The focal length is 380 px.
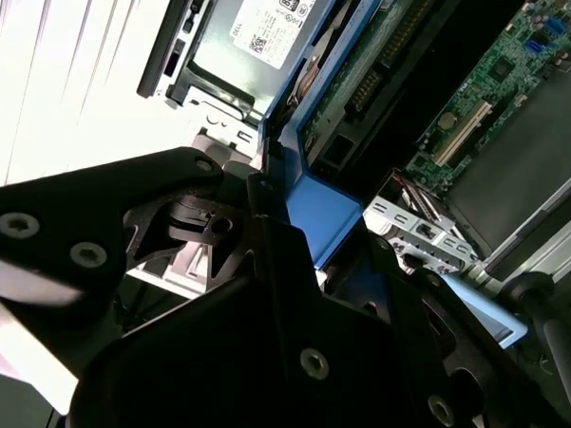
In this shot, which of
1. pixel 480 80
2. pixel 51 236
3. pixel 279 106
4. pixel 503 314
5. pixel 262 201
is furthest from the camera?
pixel 503 314

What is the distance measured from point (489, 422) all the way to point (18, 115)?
0.540 metres

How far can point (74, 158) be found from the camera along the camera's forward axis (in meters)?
0.473

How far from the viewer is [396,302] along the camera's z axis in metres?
0.096

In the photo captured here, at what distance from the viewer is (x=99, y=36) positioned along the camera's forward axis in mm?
401

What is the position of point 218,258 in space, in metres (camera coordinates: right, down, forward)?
(-0.020, 0.013, 0.110)

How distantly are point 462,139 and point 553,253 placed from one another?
27.3 centimetres

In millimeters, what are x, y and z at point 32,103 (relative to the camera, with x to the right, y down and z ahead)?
(-302, -132, 437)

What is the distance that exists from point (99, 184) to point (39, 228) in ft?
0.060

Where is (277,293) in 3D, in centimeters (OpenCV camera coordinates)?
(-0.2, 1.6, 7.7)

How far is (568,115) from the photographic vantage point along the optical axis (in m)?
0.357

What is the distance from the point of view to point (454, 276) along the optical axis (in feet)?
1.796

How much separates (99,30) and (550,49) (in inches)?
19.14

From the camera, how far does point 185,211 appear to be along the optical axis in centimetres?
10.6

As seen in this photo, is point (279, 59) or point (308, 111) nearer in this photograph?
point (308, 111)

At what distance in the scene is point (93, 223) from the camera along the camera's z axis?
0.241ft

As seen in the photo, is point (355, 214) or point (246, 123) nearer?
point (355, 214)

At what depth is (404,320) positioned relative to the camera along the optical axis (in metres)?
0.091

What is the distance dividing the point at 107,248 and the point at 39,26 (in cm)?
45.1

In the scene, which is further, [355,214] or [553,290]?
[553,290]

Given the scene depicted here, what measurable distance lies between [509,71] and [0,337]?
488 mm

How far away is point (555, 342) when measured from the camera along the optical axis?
526 mm

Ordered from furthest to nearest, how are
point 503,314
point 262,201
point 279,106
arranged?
point 503,314 → point 279,106 → point 262,201
